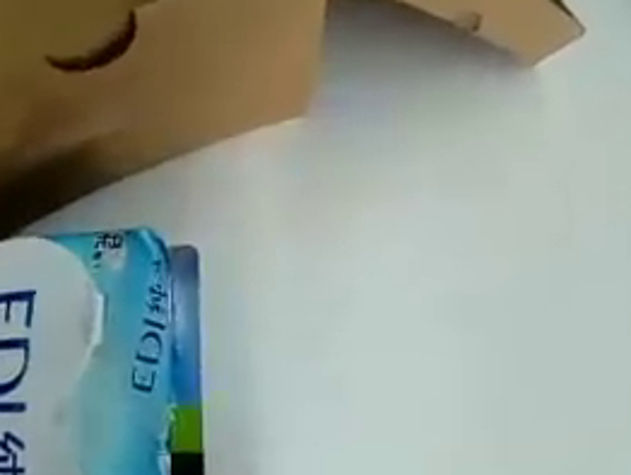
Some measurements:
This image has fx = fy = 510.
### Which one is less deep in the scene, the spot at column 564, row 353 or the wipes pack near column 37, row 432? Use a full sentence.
Looking at the spot at column 564, row 353 and the wipes pack near column 37, row 432, the camera sits closer to the wipes pack near column 37, row 432.

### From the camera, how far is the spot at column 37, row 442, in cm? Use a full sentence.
The spot at column 37, row 442 appears at a camera distance of 11 cm.

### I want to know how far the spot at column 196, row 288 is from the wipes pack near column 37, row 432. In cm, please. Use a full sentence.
The wipes pack near column 37, row 432 lies at a distance from the spot at column 196, row 288 of about 9 cm.

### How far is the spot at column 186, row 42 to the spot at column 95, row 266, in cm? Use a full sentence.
The vector from the spot at column 186, row 42 to the spot at column 95, row 266 has a length of 8 cm.

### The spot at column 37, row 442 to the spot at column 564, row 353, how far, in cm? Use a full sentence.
Between the spot at column 37, row 442 and the spot at column 564, row 353, the distance is 21 cm.

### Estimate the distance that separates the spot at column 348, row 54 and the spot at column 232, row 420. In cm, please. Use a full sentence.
The Euclidean distance from the spot at column 348, row 54 to the spot at column 232, row 420 measures 18 cm.

